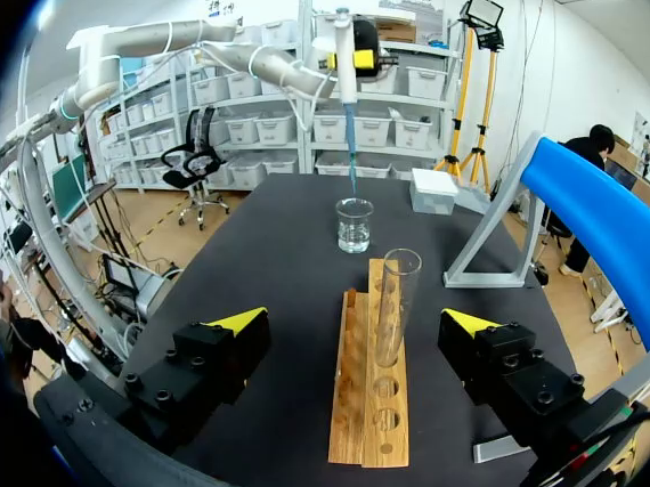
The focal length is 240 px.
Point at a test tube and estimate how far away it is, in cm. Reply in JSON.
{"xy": [403, 264], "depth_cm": 13.3}
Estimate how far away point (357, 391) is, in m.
0.22
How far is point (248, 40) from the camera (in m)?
1.37
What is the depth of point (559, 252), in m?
1.62
